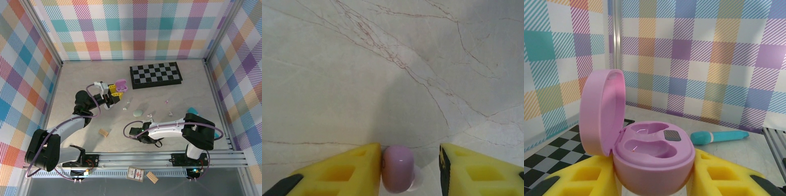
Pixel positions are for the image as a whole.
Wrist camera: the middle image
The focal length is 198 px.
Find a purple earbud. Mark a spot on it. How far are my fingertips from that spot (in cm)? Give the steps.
Where the fingertips would meet: at (410, 153), depth ≈ 9.3 cm
Purple earbud: at (397, 167), depth ≈ 8.0 cm
Ahead = object depth - fingertip depth = 8.0 - 9.3 = -1.3 cm
Right of the fingertips ≈ -0.5 cm
Down from the fingertips ≈ 0.1 cm
Straight-line distance = √(ahead² + right² + down²) = √((-1.3)² + (-0.5)² + 0.1²) = 1.4 cm
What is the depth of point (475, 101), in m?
0.116
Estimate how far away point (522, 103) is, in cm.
13.6
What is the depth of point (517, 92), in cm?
13.2
